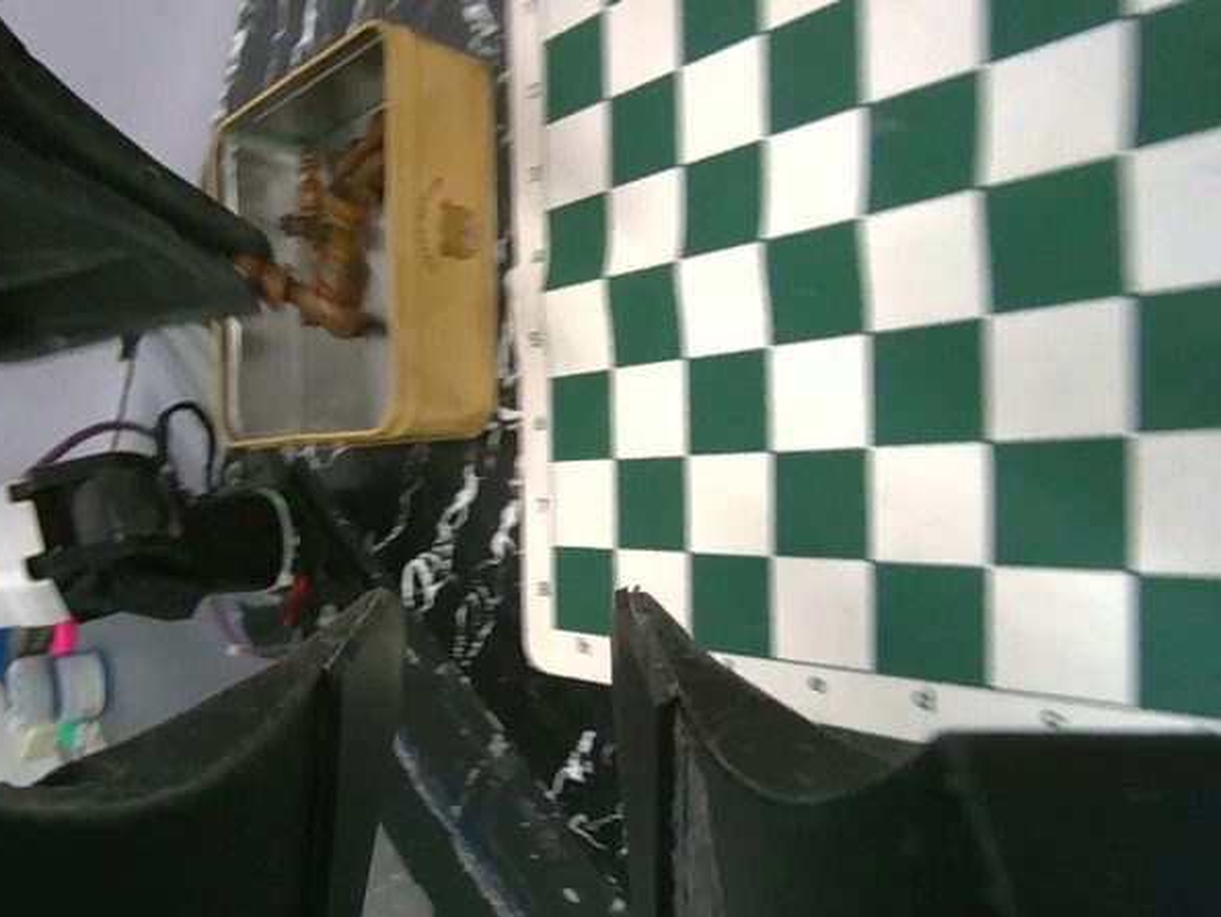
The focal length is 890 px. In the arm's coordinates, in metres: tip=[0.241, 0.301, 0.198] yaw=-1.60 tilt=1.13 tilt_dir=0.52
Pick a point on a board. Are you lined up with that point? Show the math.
Board: pixel (967, 268)
Spot straight below the gripper: (949, 561)
Gap right in the picture: about 0.007 m
Gap up in the picture: about 0.087 m
Picture right, in the arm's axes = (cos(yaw), sin(yaw)) = (cos(-1.60), sin(-1.60)) = (-0.029, -1.000)
Picture up, in the arm's axes = (-sin(yaw), cos(yaw)) = (1.000, -0.029)
Move = gap right * picture right + gap up * picture up = 0.007 * (-0.029, -1.000) + 0.087 * (1.000, -0.029) = (0.087, -0.010) m
New position = tip + move = (0.241, 0.301) + (0.087, -0.010) = (0.328, 0.291) m
Length of the move = sqrt(0.087^2 + (-0.010)^2) = 0.088 m
Lined up (within 0.02 m)? 0.088 >= 0.02, so no
